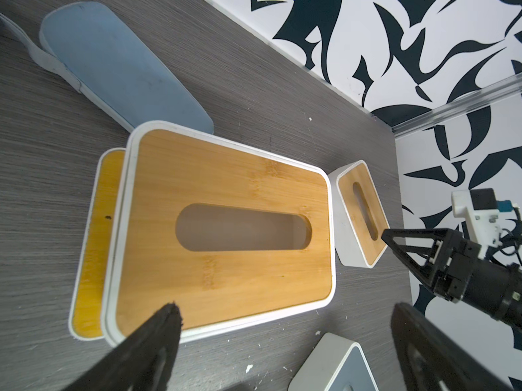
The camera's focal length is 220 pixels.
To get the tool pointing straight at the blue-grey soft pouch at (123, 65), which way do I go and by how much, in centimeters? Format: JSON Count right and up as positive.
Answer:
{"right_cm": -16.8, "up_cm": 9.4}
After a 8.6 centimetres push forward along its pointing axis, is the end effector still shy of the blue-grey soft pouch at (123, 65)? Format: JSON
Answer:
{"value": true}
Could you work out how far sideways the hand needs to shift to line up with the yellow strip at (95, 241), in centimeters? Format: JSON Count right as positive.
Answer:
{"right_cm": -13.3}
